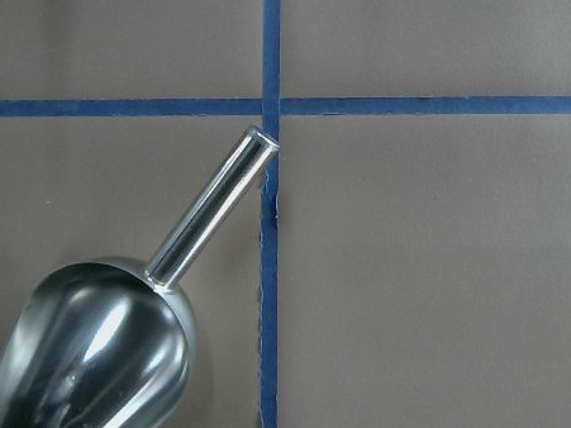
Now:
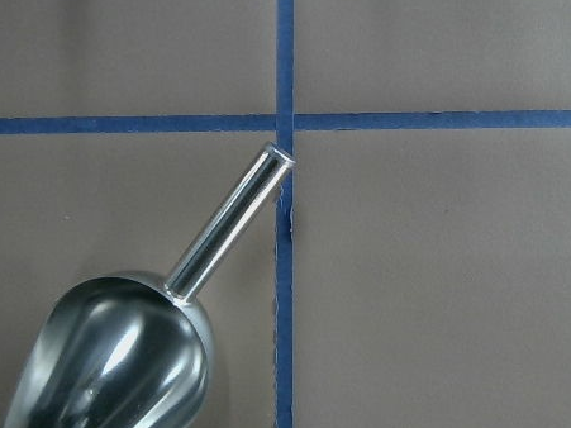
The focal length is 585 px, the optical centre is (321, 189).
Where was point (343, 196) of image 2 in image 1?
[330, 183]
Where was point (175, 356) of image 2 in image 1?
[157, 344]
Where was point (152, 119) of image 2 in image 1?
[135, 102]
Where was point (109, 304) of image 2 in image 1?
[89, 290]
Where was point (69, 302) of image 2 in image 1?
[47, 288]
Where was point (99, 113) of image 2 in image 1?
[81, 96]
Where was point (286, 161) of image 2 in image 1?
[270, 145]
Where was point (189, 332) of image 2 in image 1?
[171, 319]
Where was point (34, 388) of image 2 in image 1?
[13, 376]
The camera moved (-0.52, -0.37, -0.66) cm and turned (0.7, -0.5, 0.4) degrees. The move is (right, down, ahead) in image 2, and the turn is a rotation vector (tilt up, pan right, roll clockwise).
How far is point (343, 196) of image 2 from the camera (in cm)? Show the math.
Same point in image 1: (330, 183)
Lens distortion: small
With the camera's turn undone = (330, 183) rotated by (-0.7, 0.5, -0.4) degrees = (335, 190)
Shift in x = 335 - 343 = -8 px, too small to triangulate
Estimated depth ~ 35.0 cm
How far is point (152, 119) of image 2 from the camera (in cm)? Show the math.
Same point in image 1: (135, 102)
Lens distortion: small
With the camera's turn undone = (135, 102) rotated by (-0.7, 0.5, -0.4) degrees = (140, 111)
Shift in x = 140 - 152 = -12 px
Pixels from centre = 140 - 321 = -181 px
Depth = (focal length * move right - pixels from centre * move ahead) / shift = (585 * (-0.52) - (-181) * (-0.66)) / (-12) = (-304.2 - 119.46) / (-12) = -423.66 / (-12) = 35.3 cm
